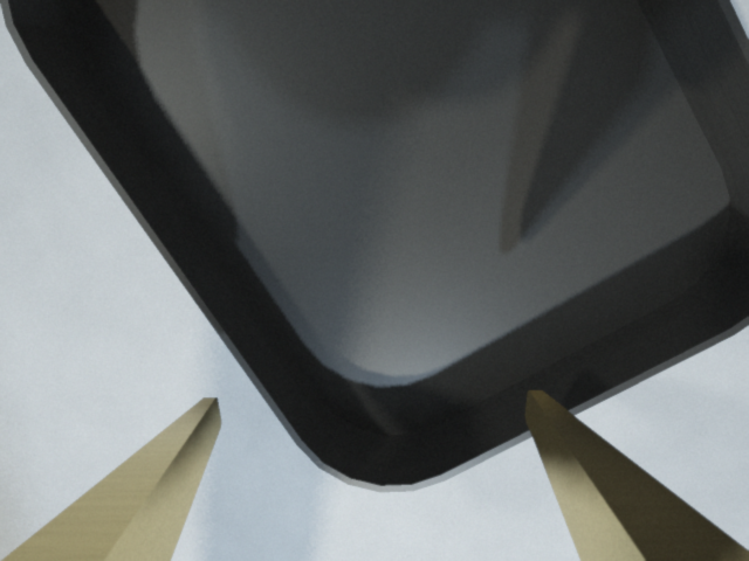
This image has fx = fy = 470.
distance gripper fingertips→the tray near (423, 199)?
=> 8.4 centimetres
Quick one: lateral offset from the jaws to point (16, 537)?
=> 17.9 centimetres left
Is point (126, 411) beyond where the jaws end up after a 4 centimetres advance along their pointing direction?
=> Yes
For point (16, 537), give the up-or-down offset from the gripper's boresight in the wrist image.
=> 11.9 centimetres down
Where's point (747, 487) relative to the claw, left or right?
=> Right
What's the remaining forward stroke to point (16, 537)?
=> 5.7 centimetres
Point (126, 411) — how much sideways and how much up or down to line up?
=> 11.3 centimetres left / 4.9 centimetres down
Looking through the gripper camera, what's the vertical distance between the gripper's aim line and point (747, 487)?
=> 7.0 centimetres down
